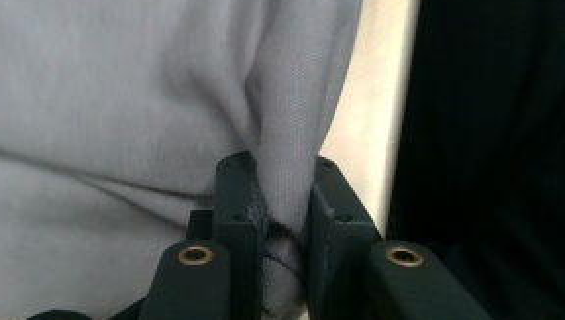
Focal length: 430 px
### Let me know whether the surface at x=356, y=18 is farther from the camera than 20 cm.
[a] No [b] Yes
a

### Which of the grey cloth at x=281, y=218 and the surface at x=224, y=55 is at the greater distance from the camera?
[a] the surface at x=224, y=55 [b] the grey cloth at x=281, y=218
a

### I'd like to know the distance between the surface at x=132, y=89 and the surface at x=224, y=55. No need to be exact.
3 cm

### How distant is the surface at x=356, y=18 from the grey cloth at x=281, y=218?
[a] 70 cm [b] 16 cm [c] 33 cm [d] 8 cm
d

